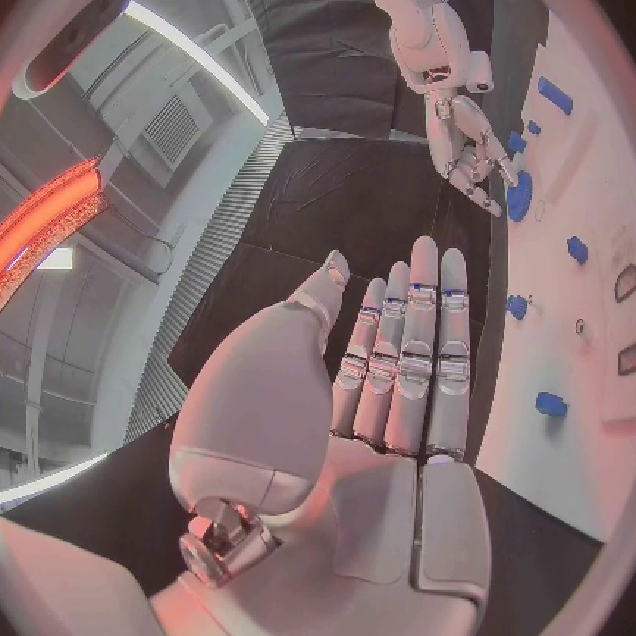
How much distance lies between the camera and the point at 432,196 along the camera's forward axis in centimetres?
78.5

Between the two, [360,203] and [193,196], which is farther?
[193,196]

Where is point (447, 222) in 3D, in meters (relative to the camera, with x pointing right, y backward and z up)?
(0.562, -0.724, 0.331)

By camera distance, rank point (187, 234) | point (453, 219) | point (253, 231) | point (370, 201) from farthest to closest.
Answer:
point (187, 234)
point (253, 231)
point (370, 201)
point (453, 219)

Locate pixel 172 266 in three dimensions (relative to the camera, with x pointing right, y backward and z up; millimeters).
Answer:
(-1172, -1328, 337)

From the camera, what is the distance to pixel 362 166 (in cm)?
99.3

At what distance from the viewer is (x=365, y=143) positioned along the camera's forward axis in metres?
1.057

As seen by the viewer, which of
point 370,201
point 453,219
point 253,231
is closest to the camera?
point 453,219

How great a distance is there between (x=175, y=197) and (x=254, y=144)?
2.828 feet

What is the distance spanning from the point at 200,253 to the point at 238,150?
0.958 meters

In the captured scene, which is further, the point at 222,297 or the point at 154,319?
the point at 154,319

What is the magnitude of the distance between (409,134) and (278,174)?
89.3 centimetres

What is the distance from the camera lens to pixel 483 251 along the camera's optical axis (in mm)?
631

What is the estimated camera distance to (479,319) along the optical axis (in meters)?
0.600

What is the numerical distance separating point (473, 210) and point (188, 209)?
6.556 feet

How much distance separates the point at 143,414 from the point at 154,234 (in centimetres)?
125.9

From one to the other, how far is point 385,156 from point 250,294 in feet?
3.190

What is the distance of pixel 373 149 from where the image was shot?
1018 mm

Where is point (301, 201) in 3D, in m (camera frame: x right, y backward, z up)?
(-0.088, -1.043, 0.523)

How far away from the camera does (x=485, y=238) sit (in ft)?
2.085

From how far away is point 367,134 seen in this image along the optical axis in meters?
1.096

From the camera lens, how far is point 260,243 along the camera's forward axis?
41.29 inches
